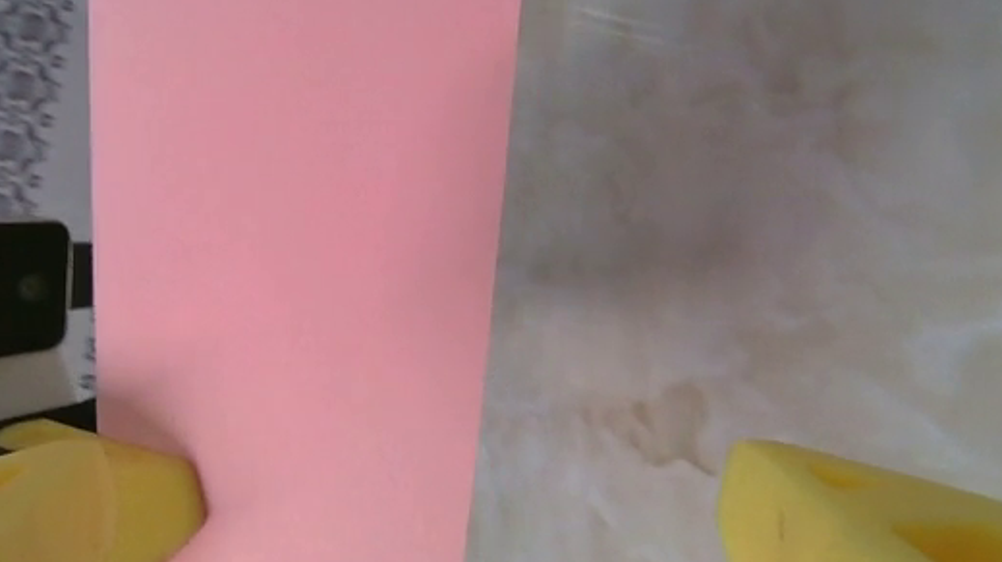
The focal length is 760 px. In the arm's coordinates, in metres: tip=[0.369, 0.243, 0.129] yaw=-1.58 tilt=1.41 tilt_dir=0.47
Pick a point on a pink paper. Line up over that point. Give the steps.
Pink paper: pixel (307, 6)
Spot straight below the gripper: right of the picture
Error right in the picture ≈ 0.002 m
Error up in the picture ≈ 0.075 m
Picture right, in the arm's axes = (cos(yaw), sin(yaw)) = (cos(-1.58), sin(-1.58)) = (-0.009, -1.000)
Picture up, in the arm's axes = (-sin(yaw), cos(yaw)) = (1.000, -0.009)
Move = error right * picture right + error up * picture up = 0.002 * (-0.009, -1.000) + 0.075 * (1.000, -0.009) = (0.075, -0.003) m
Target = tip + move = (0.369, 0.243) + (0.075, -0.003) = (0.444, 0.240) m
Distance to move = sqrt(0.075^2 + (-0.003)^2) = 0.075 m
Lined up before the move (within 0.02 m)? 0.075 >= 0.02, so no
